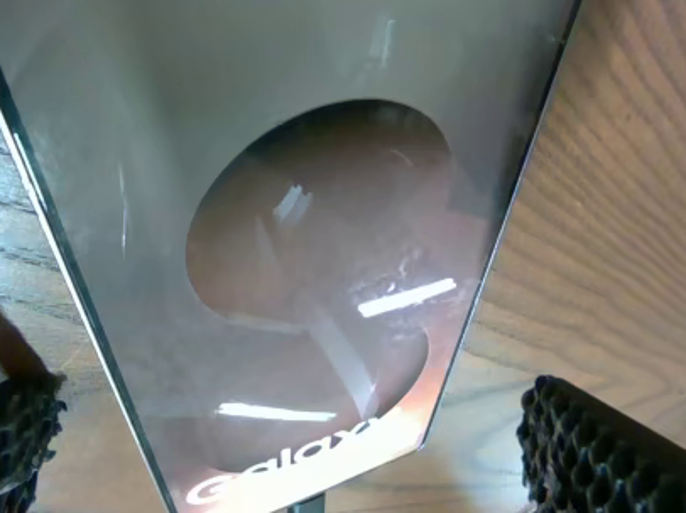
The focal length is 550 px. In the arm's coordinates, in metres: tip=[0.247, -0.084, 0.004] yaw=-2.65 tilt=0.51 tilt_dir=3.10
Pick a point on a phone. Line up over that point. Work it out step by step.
Phone: at (269, 70)
Going straight down, the gripper lands at: (249, 345)
Gap right in the image ≈ 0.004 m
Gap up in the image ≈ 0.057 m
Image right, in the arm's axes = (cos(yaw), sin(yaw)) = (cos(-2.65), sin(-2.65)) = (-0.882, -0.472)
Image up, in the arm's axes = (-sin(yaw), cos(yaw)) = (0.472, -0.882)
Move = gap right * image right + gap up * image up = 0.004 * (-0.882, -0.472) + 0.057 * (0.472, -0.882) = (0.023, -0.052) m
Goal = tip + move = (0.247, -0.084) + (0.023, -0.052) = (0.270, -0.136) m
Length of the move = sqrt(0.023^2 + (-0.052)^2) = 0.057 m
Lined up before the move (within 0.02 m)? 0.057 >= 0.02, so no
